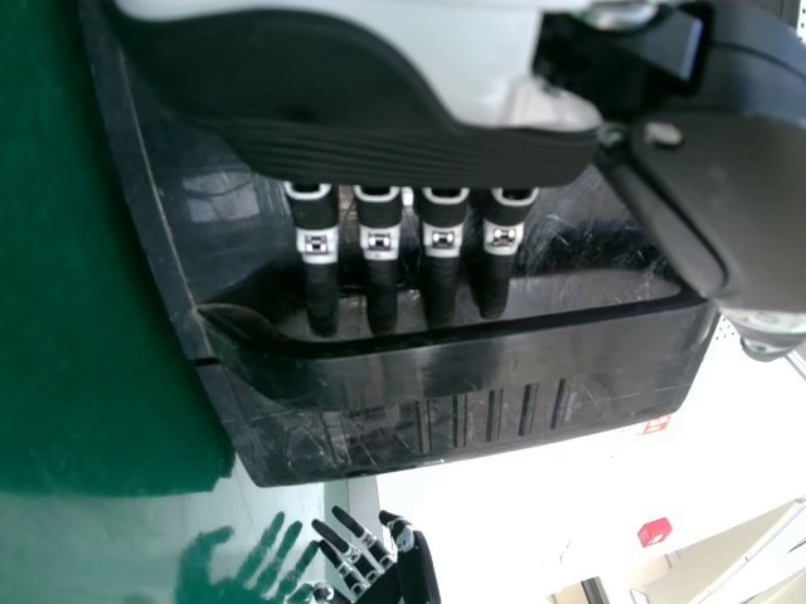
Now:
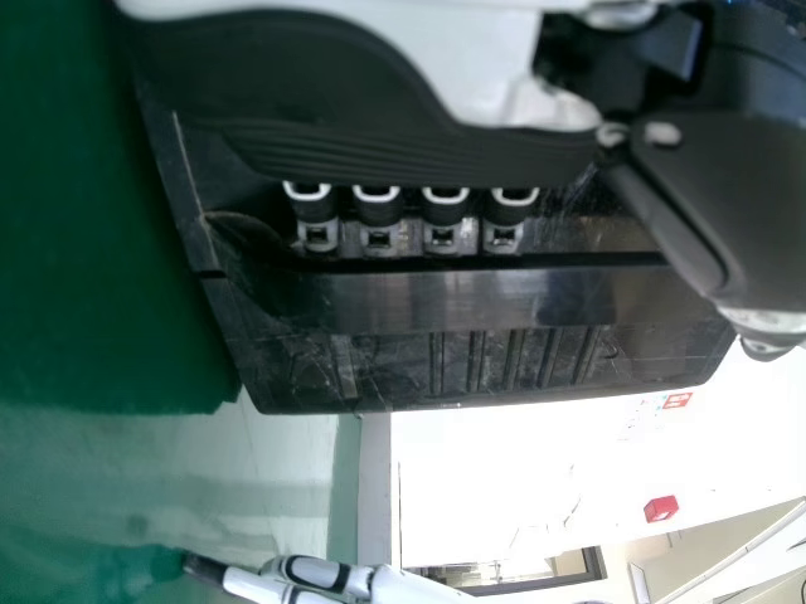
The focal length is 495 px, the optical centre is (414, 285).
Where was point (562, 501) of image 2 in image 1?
[555, 538]
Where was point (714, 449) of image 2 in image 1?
[699, 467]
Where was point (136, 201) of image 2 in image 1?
[127, 293]
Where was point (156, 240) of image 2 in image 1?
[148, 328]
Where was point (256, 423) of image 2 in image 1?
[253, 495]
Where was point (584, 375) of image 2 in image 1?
[562, 419]
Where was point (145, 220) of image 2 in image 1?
[136, 310]
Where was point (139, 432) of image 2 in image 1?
[150, 514]
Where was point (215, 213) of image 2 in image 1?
[207, 305]
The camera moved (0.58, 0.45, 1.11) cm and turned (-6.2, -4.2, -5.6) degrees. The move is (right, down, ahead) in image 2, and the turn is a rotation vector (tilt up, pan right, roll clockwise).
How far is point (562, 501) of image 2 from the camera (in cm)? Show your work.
Same point in image 1: (555, 538)
Lens distortion: too large to triangulate
Depth by eye: about 103.8 cm
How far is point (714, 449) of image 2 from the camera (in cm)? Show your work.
Same point in image 1: (699, 467)
Lens distortion: too large to triangulate
Depth by eye: about 96.2 cm
